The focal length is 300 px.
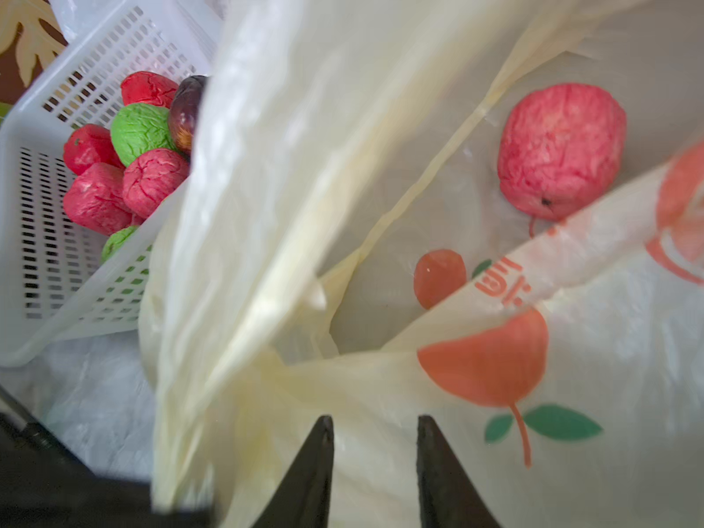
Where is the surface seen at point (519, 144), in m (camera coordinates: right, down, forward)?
(0.099, -0.066, 0.169)

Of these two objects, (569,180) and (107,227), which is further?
(107,227)

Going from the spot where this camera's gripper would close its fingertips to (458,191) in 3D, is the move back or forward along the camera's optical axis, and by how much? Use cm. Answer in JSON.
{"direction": "forward", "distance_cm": 13.4}

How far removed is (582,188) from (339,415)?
17.5 centimetres

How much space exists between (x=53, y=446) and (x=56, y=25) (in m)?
0.604

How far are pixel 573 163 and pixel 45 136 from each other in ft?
1.820

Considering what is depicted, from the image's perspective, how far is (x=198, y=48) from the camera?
0.398 metres

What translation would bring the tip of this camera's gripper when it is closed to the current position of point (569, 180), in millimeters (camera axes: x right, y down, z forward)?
(113, -94, 61)

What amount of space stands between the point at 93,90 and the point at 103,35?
0.200 feet

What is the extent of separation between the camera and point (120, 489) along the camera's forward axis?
0.079 meters

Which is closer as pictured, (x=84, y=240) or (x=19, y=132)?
(x=84, y=240)

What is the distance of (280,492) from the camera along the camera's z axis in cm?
6.5

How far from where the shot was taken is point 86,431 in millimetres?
317

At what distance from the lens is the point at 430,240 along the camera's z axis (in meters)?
0.227

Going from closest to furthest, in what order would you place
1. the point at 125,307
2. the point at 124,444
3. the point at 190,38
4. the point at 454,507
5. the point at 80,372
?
the point at 454,507, the point at 125,307, the point at 124,444, the point at 80,372, the point at 190,38

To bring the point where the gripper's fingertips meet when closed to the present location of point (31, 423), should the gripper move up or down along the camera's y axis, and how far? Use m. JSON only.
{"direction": "down", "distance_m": 0.115}

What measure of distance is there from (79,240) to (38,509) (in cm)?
32.9

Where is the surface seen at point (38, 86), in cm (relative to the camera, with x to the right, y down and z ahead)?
(-36.4, -19.4, 37.0)

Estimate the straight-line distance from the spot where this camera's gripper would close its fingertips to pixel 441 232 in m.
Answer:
0.162

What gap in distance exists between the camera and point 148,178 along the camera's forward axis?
0.287 m

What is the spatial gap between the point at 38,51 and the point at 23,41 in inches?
0.68

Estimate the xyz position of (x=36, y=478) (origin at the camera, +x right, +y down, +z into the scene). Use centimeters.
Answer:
(-7.4, 4.7, 7.5)

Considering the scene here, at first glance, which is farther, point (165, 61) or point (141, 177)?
point (165, 61)

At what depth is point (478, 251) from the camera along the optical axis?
0.208 m

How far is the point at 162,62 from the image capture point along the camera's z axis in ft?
1.316

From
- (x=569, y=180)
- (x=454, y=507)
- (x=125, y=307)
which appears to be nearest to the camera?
(x=454, y=507)

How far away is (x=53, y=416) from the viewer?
0.345 metres
